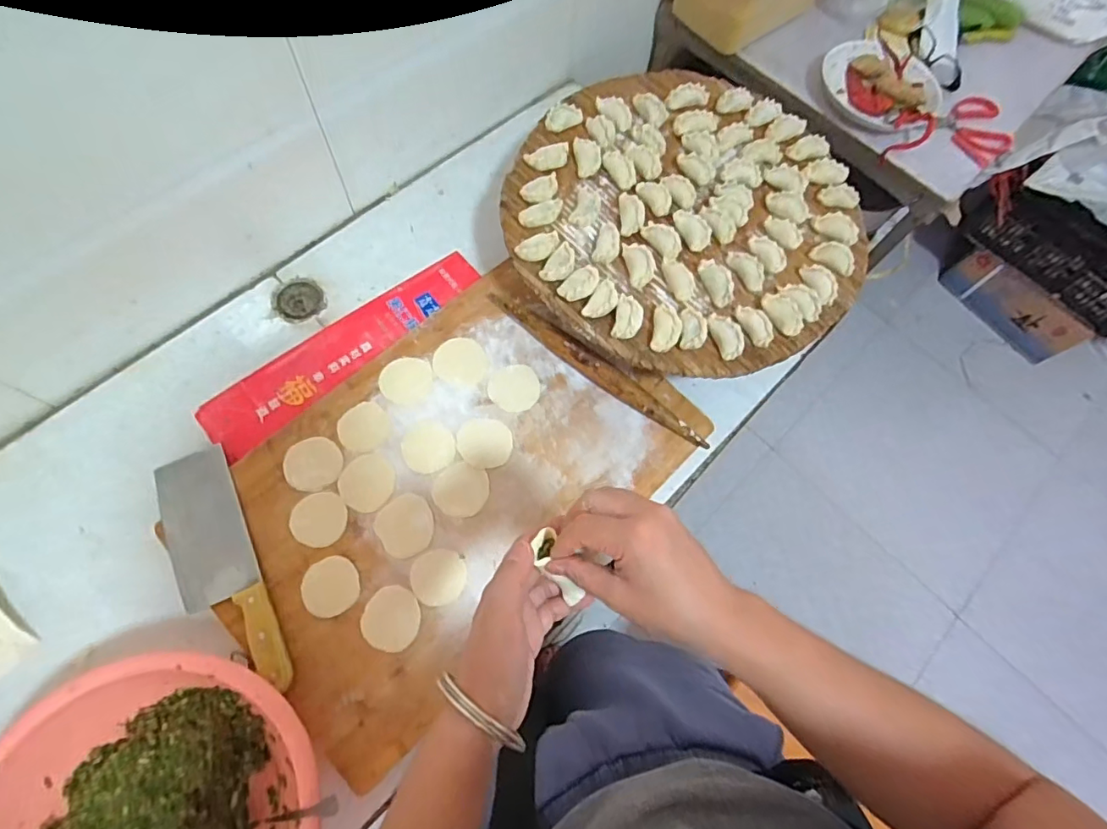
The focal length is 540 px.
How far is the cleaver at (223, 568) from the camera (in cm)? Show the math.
Opposite edges: (203, 448), (283, 692)
True size ≈ 27.9 cm
Size in pixels = √((283 − 203)² + (692 − 448)²) = 257 px
Distance = focal length × true size ÷ size in pixels = 540 × 27.9 ÷ 257 = 58.6 cm
